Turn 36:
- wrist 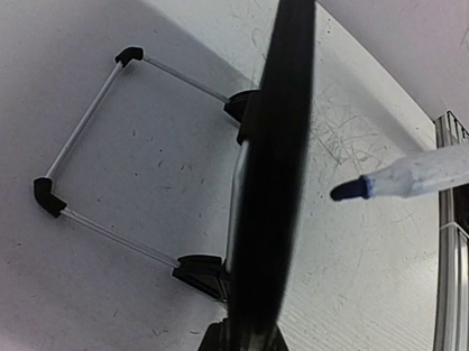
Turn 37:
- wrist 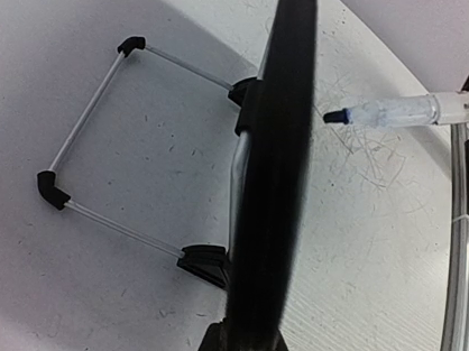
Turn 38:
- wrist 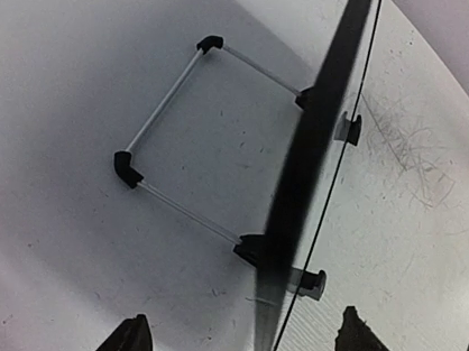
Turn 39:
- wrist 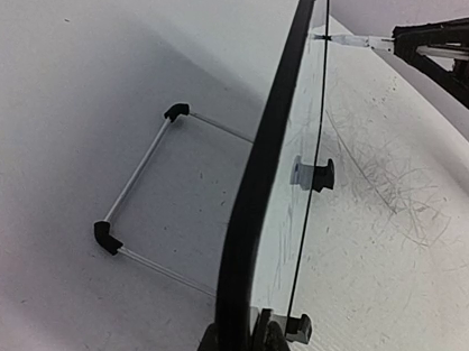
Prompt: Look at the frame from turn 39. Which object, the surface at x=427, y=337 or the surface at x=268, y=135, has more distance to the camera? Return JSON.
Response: {"estimate": "surface at x=427, y=337"}

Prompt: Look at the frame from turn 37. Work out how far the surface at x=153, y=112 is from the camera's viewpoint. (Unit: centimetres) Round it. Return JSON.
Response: {"estimate_cm": 29}

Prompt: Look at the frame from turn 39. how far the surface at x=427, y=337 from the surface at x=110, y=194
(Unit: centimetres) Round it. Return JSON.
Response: {"estimate_cm": 33}

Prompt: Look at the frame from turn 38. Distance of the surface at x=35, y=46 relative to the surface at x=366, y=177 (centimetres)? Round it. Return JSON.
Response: {"estimate_cm": 33}

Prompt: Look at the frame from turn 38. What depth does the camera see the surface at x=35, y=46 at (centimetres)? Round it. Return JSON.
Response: {"estimate_cm": 26}

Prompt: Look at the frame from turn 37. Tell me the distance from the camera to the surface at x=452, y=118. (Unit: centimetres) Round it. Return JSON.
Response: {"estimate_cm": 11}

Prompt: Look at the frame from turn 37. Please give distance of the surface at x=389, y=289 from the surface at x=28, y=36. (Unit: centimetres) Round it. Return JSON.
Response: {"estimate_cm": 39}

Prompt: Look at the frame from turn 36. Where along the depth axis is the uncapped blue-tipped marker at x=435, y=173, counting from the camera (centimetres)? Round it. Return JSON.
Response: {"estimate_cm": 7}

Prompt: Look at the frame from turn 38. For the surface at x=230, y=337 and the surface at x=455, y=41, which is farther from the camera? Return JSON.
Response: {"estimate": "surface at x=455, y=41"}

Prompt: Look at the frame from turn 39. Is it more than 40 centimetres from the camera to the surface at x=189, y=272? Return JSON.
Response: {"estimate": false}

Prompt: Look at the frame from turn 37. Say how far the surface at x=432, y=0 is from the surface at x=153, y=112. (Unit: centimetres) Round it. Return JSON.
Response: {"estimate_cm": 56}

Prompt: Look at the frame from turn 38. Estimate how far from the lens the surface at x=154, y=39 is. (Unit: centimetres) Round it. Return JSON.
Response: {"estimate_cm": 31}

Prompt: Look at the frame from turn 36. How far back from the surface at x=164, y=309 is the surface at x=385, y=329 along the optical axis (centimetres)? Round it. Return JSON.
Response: {"estimate_cm": 10}

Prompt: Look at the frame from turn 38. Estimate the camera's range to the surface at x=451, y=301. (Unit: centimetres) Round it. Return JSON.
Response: {"estimate_cm": 37}

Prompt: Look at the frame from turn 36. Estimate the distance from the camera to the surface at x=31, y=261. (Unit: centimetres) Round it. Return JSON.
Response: {"estimate_cm": 19}

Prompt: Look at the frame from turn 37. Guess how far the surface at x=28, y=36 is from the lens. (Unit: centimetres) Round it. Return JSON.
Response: {"estimate_cm": 26}

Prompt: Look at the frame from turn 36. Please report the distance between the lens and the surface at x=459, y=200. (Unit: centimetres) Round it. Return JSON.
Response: {"estimate_cm": 52}

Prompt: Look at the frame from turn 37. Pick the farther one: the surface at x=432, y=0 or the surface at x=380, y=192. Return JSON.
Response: {"estimate": "surface at x=432, y=0"}

